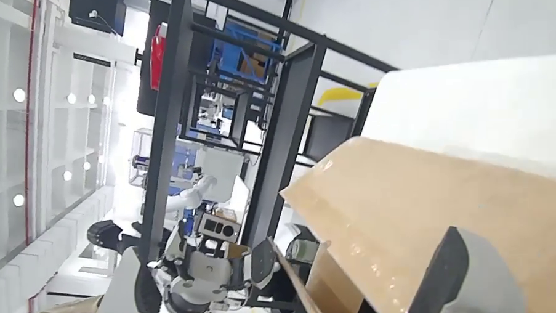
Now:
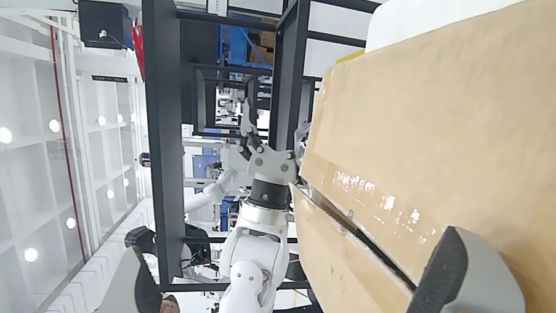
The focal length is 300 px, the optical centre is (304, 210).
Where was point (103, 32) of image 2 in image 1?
[93, 13]
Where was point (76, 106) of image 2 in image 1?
[46, 79]
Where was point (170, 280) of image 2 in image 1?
hidden
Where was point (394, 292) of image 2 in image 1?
out of view
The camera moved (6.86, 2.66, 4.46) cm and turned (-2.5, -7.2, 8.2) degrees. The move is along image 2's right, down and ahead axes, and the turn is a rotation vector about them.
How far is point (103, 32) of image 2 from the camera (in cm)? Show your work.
In image 1: (93, 13)
Lens distortion: too large to triangulate
Depth by eye ≈ 299.2 cm
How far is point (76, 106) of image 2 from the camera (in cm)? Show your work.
In image 1: (46, 79)
Lens distortion: too large to triangulate
Depth by eye ≈ 432.2 cm
